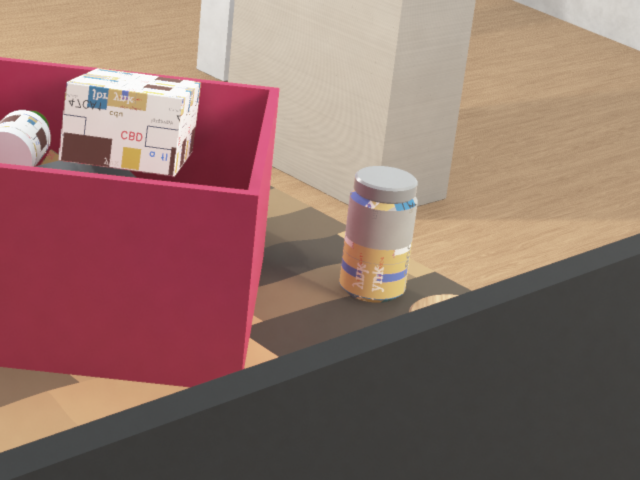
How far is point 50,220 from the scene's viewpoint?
1.115 metres

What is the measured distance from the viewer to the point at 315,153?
329.6cm

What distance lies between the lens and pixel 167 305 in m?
1.140

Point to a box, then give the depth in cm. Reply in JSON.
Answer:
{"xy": [129, 121], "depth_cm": 116.5}

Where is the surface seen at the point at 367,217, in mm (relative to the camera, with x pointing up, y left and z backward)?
(20, -42, -1305)

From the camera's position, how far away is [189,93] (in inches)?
47.75

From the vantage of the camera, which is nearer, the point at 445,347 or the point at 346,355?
the point at 346,355

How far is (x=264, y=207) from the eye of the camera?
50.26 inches

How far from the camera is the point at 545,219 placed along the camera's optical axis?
3302 millimetres

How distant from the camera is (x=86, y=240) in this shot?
1.121m

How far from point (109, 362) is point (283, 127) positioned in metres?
2.226

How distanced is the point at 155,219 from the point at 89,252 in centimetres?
5.9

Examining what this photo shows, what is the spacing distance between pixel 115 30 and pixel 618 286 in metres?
3.519

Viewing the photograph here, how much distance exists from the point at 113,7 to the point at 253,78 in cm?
124.5

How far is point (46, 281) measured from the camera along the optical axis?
113.6cm

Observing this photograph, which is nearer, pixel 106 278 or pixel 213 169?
pixel 106 278

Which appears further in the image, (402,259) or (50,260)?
(402,259)

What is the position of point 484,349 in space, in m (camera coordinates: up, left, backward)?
(-0.062, -0.093, -0.835)
